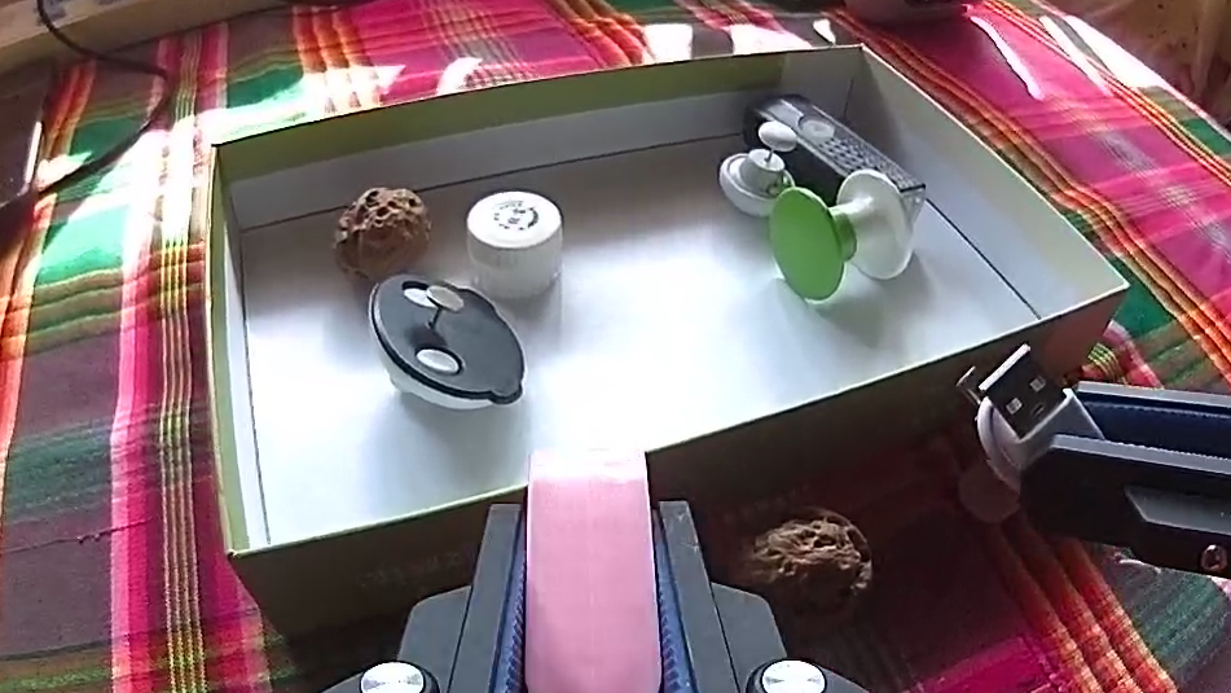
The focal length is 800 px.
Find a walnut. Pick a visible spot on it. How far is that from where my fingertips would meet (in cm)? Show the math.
Where the fingertips would meet: pixel (583, 532), depth ≈ 13.1 cm
Walnut: pixel (383, 229), depth ≈ 21.4 cm
Ahead = object depth - fingertip depth = 21.4 - 13.1 = 8.3 cm
Right of the fingertips ≈ -5.5 cm
Down from the fingertips ≈ -6.1 cm
Total distance = √(ahead² + right² + down²) = √(8.3² + (-5.5)² + (-6.1)²) = 11.7 cm
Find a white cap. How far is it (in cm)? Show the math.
Location: (515, 242)
Edges: (514, 191), (514, 302)
Size in the image = 302 - 191 = 111 px
Physical size ≈ 3.3 cm
Depth = focal length × physical size / size in the image = 800 × 3.3 / 111 = 23.8 cm
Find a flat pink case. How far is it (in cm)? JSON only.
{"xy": [592, 597], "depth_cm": 10.0}
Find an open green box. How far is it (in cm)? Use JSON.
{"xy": [1028, 264], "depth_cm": 23.2}
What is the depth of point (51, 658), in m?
0.144
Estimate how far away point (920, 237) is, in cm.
25.7
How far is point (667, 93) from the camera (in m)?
0.270
